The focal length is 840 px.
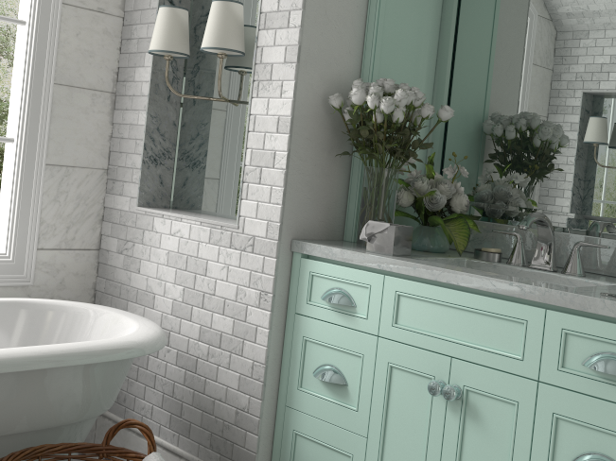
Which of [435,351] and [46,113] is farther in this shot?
[46,113]

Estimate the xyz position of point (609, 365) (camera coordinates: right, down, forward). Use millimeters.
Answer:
(809, 360, 2311)

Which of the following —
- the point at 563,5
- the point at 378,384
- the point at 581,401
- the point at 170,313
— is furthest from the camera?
the point at 170,313

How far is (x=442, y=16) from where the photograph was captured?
3.59m

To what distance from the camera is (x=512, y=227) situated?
3.35 meters

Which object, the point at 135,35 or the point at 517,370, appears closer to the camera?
the point at 517,370

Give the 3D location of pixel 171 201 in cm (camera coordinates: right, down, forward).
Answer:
(-64, -14, 390)

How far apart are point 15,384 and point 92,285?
138 centimetres

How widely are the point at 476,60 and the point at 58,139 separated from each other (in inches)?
74.0

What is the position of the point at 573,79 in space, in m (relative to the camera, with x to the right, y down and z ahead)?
(1.01, -0.57, 3.19)

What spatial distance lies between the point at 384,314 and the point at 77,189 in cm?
172

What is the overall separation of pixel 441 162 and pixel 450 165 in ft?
1.06

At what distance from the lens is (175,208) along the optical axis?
388cm

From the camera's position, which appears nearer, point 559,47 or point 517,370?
point 517,370

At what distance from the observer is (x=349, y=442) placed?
298 cm

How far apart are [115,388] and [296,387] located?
0.66 metres

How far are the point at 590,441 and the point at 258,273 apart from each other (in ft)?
4.40

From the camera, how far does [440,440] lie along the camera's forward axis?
8.92ft

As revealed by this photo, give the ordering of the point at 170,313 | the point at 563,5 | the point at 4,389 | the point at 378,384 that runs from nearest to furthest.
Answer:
1. the point at 4,389
2. the point at 378,384
3. the point at 563,5
4. the point at 170,313

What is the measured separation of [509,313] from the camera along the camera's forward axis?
255 centimetres

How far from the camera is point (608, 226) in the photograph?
307 cm

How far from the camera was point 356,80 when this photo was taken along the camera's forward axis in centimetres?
312

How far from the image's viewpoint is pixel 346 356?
301 cm
